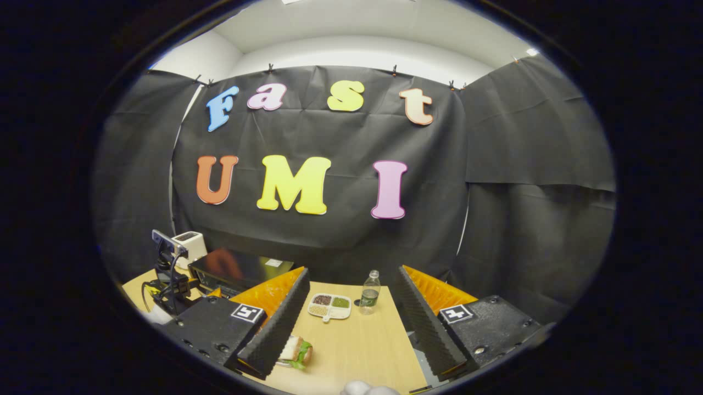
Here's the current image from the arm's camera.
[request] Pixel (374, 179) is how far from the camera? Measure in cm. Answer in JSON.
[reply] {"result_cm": 79.9}
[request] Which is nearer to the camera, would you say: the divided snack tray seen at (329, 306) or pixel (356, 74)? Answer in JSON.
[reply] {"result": "divided snack tray seen at (329, 306)"}
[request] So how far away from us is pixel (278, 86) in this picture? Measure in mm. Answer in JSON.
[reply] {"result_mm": 742}
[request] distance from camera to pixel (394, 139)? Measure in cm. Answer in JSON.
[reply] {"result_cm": 79.9}
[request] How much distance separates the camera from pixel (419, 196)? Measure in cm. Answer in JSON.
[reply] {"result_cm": 81.0}
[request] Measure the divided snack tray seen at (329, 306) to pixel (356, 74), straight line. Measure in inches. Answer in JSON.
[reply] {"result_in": 52.3}
